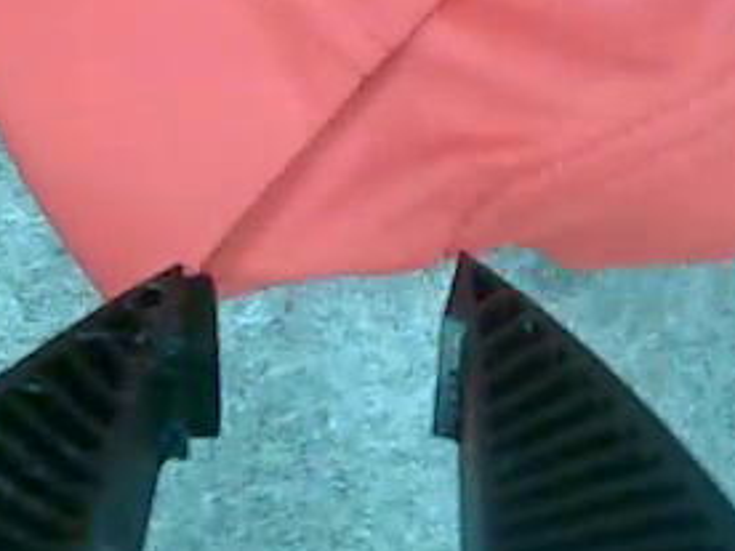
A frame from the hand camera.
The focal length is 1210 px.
> If I'm looking through this camera, how far away is the surface at (288, 30)?
(A) 34.0 centimeters
(B) 10.7 centimeters
(C) 19.0 centimeters
C
> At what distance from the camera does the surface at (408, 344) appear?
(A) 38.5 centimeters
(B) 23.3 centimeters
B
> If I'm looking through this camera, how far away is the surface at (704, 177)?
(A) 89.0 centimeters
(B) 20.7 centimeters
(C) 10.0 centimeters
(D) 42.9 centimeters
B
> Can you measure the surface at (334, 342) to the surface at (288, 30)?
(A) 6.7 centimeters
(B) 3.7 centimeters
(C) 2.0 centimeters
A
